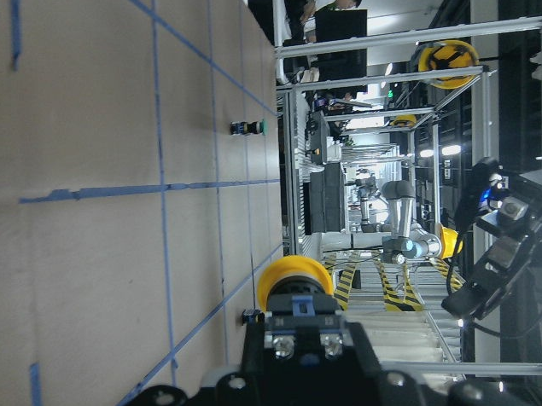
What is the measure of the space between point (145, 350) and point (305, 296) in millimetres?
410

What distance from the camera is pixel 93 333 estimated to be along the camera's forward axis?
40.6 cm

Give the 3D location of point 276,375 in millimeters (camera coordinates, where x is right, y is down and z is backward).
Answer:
(2, 51, -116)

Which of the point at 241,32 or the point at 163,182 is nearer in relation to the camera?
the point at 163,182

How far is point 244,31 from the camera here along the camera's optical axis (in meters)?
1.06

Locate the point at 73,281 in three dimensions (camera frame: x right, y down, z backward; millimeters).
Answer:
(-190, 75, -381)

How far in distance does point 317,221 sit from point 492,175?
1.79 metres

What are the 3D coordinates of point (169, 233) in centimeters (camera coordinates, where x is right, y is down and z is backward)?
(-14.9, 4.5, -58.2)

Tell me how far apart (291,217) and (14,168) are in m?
1.76

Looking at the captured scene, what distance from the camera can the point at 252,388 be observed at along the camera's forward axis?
4.21 inches

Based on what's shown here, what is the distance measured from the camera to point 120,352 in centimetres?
45.2

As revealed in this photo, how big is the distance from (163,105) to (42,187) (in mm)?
269

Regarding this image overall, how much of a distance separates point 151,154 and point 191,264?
208 mm

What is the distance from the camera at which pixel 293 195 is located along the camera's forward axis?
2051mm

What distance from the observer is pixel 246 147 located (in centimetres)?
103.0

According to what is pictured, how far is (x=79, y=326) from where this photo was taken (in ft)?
1.27

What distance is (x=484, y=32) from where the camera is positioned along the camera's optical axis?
128.8cm

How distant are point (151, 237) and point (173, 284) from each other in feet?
0.32

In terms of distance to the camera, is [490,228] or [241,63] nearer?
[490,228]

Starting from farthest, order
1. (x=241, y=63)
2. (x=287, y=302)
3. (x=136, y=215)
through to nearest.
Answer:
(x=241, y=63)
(x=136, y=215)
(x=287, y=302)

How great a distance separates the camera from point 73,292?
14.99 inches

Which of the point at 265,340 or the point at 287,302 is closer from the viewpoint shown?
the point at 265,340

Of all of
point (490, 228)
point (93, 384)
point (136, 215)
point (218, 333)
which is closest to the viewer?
point (490, 228)
